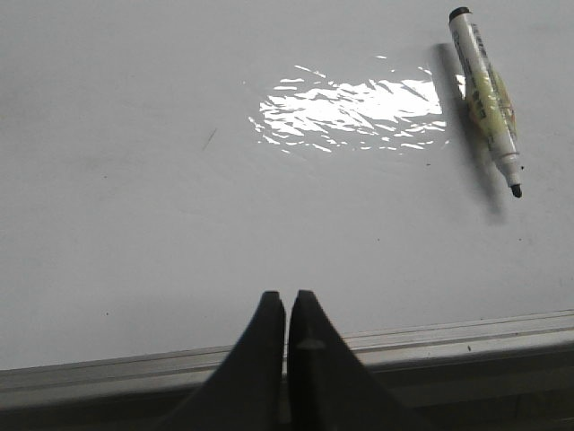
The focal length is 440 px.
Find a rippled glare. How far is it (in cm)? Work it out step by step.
Position in the image: (314, 111)
Edges: (259, 108), (440, 108)
Apparent span = 440 - 259 = 181 px
Actual span: about 12.6 cm
Distance from the camera = focal length * actual span / apparent span = 440 * 12.6 / 181 = 30.6 cm
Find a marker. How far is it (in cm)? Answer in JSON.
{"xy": [487, 98], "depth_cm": 28.2}
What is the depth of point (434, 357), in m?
0.238
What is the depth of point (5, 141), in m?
0.272
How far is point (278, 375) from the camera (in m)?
0.078
